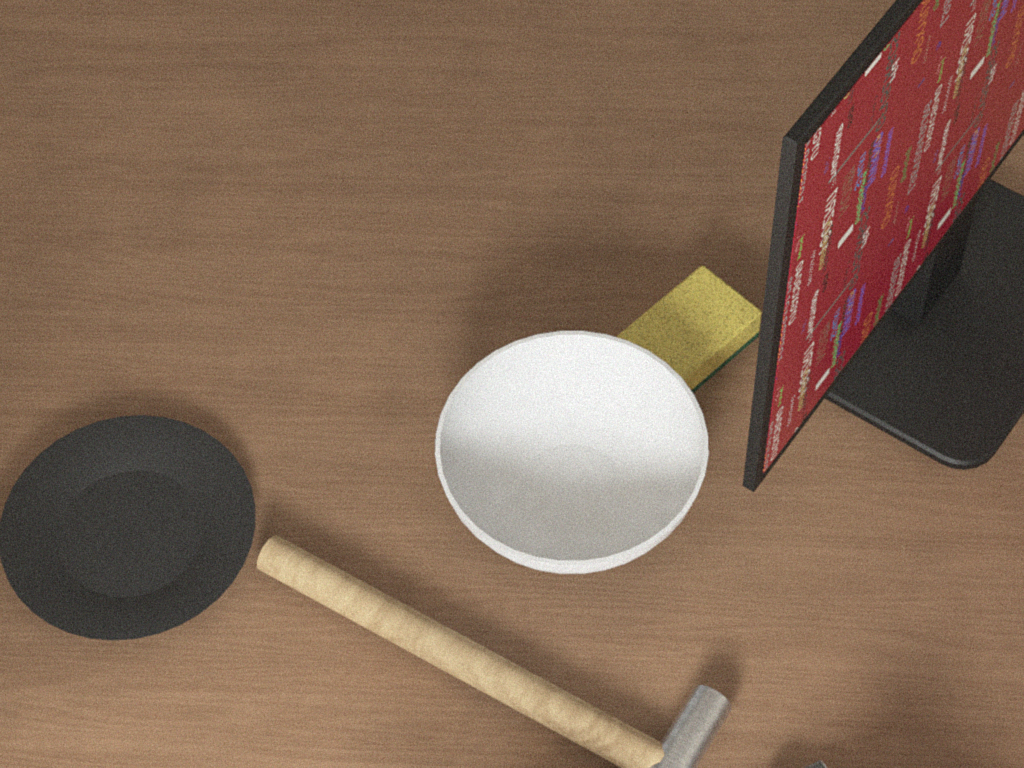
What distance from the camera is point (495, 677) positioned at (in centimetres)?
143.1

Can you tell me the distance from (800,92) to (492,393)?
36.0 cm

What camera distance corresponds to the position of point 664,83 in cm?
171.3

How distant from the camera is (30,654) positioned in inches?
58.07

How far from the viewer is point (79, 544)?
1512 mm

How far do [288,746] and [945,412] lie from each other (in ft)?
1.59

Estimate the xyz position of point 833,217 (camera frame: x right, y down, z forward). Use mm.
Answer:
(168, -87, 1214)

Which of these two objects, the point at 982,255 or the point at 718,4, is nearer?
the point at 982,255

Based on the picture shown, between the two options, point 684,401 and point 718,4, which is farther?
point 718,4

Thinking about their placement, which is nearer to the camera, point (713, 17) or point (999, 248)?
point (999, 248)

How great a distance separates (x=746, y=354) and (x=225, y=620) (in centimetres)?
39.5

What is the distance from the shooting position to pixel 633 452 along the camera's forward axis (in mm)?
1535

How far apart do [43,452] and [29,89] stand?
0.33m

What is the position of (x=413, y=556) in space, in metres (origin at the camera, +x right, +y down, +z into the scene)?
(-0.064, 0.112, 1.506)

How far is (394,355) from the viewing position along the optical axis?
1590 millimetres

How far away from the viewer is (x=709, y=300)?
1.57 meters

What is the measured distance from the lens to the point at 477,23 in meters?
1.75
